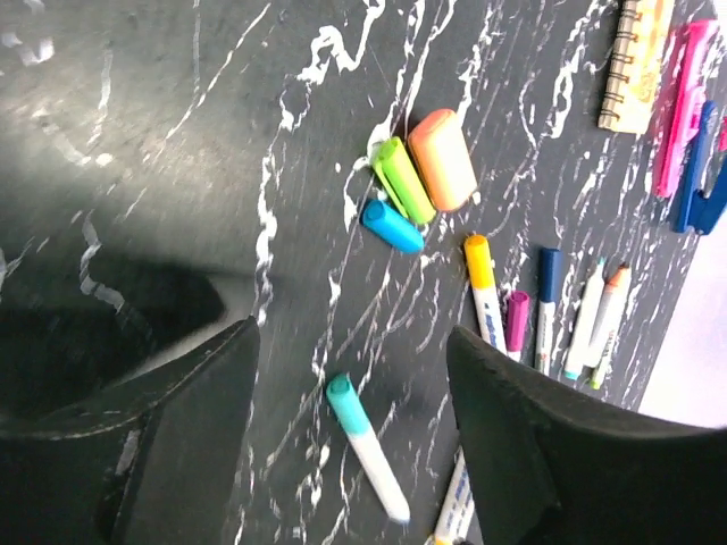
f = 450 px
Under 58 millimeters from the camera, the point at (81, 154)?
No.
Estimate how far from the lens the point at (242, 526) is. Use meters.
It's roughly 0.189 meters from the lens.
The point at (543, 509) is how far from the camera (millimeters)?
Close to 71 millimeters.
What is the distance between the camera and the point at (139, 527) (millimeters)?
Roughly 72 millimeters.
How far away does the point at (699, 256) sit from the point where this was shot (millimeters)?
About 670 millimeters from the camera.
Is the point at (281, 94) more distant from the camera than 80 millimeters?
Yes.
